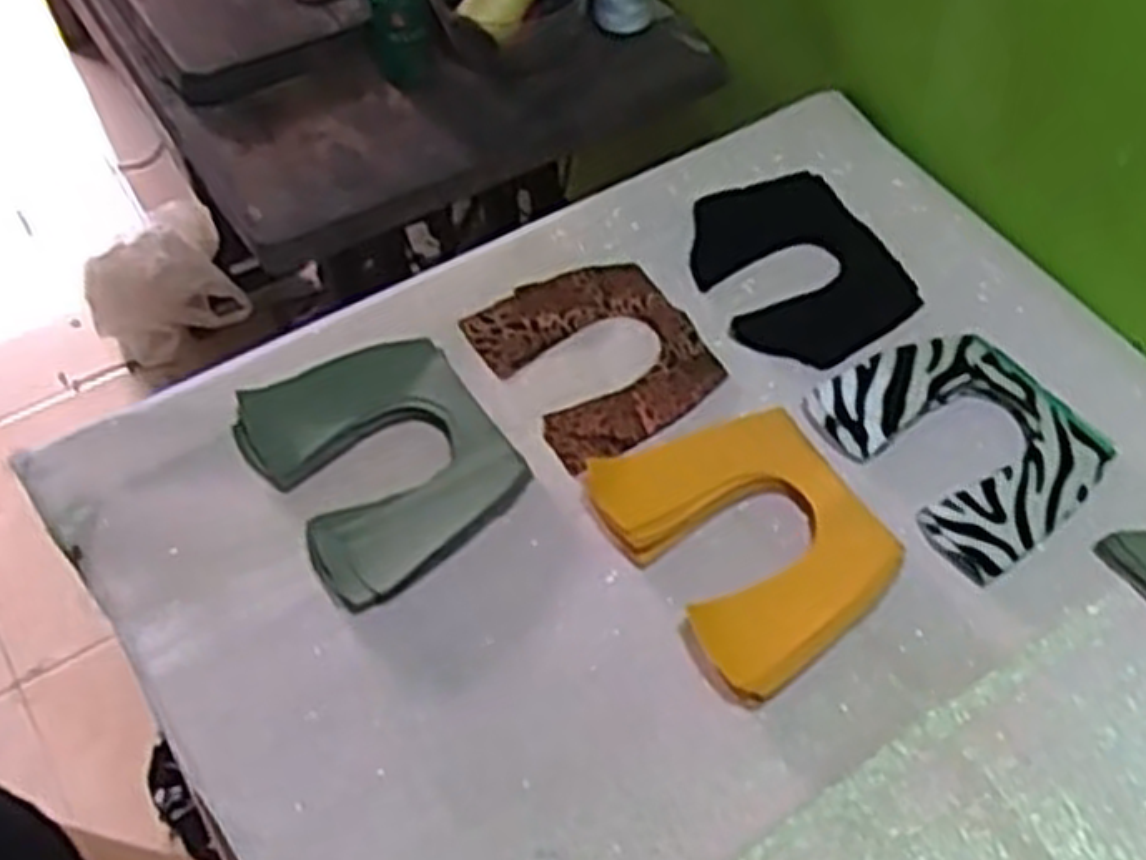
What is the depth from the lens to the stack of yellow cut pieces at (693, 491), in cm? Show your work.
Edges: (592, 460), (788, 685)
True size parallel to the image plane ≈ 16.4 cm
Apparent size = √((788 - 592)² + (685 - 460)²) = 298 px
Focal length ≈ 1250 px
Distance = focal length × true size / apparent size = 1250 × 16.4 / 298 = 68.8 cm
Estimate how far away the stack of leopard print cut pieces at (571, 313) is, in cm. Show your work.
Edges: (523, 285), (638, 446)
True size parallel to the image plane ≈ 12.4 cm
Apparent size = √((638 - 523)² + (446 - 285)²) = 198 px
Distance = focal length × true size / apparent size = 1250 × 12.4 / 198 = 78.3 cm
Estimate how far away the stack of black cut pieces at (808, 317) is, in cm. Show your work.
Edges: (707, 194), (833, 367)
True size parallel to the image plane ≈ 14.1 cm
Apparent size = √((833 - 707)² + (367 - 194)²) = 214 px
Distance = focal length × true size / apparent size = 1250 × 14.1 / 214 = 82.4 cm
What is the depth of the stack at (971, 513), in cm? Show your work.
Edges: (866, 355), (1051, 537)
True size parallel to the image plane ≈ 15.2 cm
Apparent size = √((1051 - 866)² + (537 - 355)²) = 260 px
Distance = focal length × true size / apparent size = 1250 × 15.2 / 260 = 73.1 cm
